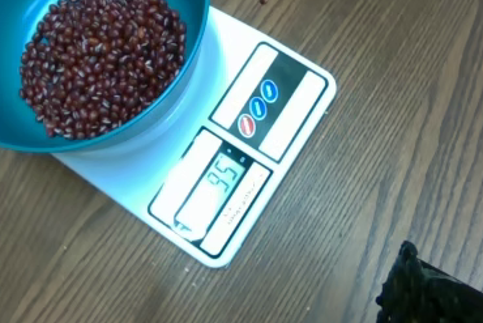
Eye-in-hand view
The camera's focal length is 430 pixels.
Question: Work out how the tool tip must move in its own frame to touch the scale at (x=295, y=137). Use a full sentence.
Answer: In gripper coordinates, the offset from the fingertips to the scale at (x=295, y=137) is 2.7 inches right, 2.3 inches down and 7.0 inches forward.

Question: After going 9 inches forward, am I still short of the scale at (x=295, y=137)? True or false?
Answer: False.

